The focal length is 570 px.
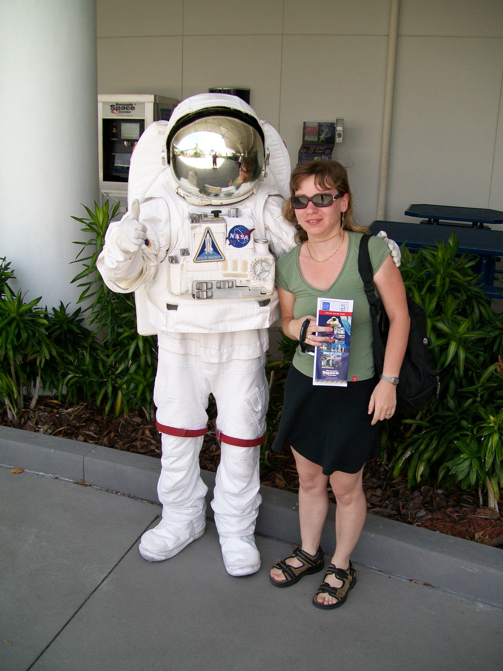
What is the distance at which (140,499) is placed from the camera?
2984mm

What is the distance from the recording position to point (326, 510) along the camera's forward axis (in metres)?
2.37

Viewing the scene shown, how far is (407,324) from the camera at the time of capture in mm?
2049

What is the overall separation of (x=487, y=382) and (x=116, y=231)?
184cm

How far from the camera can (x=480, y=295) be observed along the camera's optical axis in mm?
2994

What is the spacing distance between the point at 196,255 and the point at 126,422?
168cm

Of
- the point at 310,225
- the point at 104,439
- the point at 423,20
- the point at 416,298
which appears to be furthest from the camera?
the point at 423,20

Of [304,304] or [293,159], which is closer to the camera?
[304,304]

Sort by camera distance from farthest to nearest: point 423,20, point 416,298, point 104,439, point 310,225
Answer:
point 423,20 → point 104,439 → point 416,298 → point 310,225

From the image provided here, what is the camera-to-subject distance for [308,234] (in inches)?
84.3

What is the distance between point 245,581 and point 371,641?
58 cm

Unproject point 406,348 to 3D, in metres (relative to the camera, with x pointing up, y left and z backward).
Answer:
(-0.05, -0.58, -2.14)

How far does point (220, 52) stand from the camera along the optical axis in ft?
22.0

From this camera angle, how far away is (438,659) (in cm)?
204

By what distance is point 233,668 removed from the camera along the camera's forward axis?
2.01 metres

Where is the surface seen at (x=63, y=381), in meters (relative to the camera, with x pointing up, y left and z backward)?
(-0.29, 1.19, -3.61)

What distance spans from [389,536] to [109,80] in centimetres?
652

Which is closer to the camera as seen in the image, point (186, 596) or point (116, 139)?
point (186, 596)

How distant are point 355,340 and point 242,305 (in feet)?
1.58

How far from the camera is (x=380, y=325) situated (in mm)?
2152

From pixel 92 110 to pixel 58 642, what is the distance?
3162mm

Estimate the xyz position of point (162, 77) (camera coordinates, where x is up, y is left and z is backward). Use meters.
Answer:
(3.12, 1.08, -6.91)
